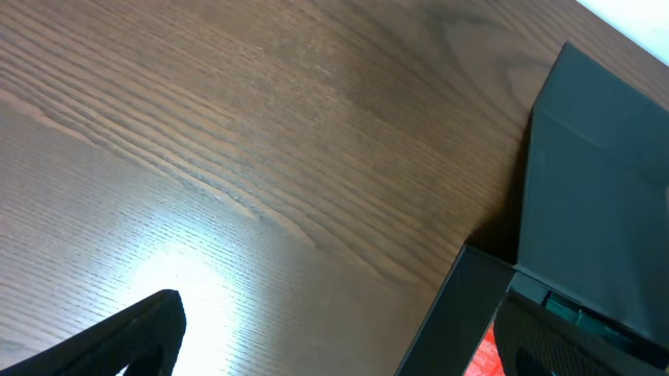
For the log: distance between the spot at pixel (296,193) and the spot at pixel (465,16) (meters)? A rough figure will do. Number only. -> 0.25
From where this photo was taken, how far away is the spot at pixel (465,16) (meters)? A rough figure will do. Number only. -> 0.34
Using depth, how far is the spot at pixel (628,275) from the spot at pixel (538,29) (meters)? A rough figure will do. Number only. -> 0.26
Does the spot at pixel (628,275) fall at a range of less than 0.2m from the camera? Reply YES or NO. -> NO.
